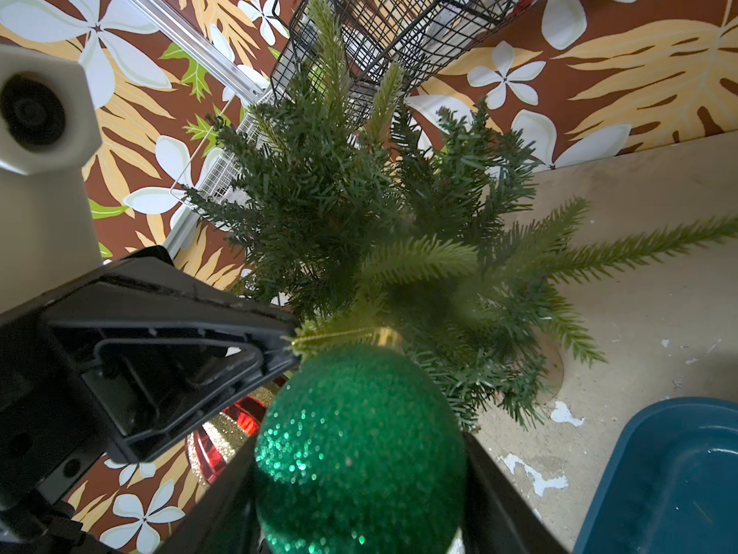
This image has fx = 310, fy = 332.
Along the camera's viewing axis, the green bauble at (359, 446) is 66 mm out.
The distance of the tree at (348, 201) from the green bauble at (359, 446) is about 157 mm.
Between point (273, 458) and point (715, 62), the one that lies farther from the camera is point (715, 62).
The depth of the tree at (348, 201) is 202 mm.
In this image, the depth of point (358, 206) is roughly 198 mm.
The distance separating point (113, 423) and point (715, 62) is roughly 537 mm.
